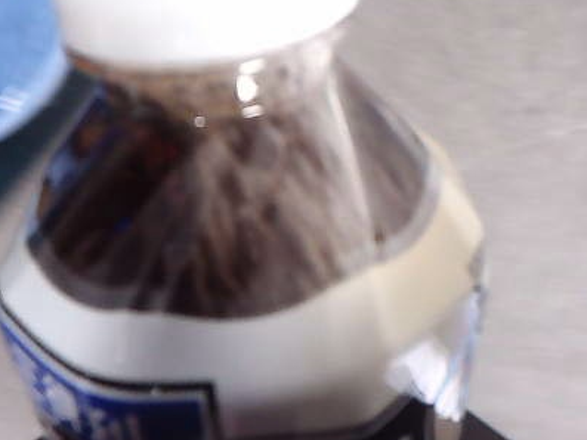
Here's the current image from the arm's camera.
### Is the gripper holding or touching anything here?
No gripper fingers can be clearly made out, so I can't tell whether anything is being held or touched.

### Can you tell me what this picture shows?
It is a blurry close-up of a clear bottle with a white cap, dark brown contents and a pale label with a blue patch, in front of a greyish surface with something blue at the upper left.

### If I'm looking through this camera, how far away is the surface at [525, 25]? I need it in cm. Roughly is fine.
Around 40 centimetres.

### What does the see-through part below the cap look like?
It looks dark brown with lighter, blurry streaks running down it.

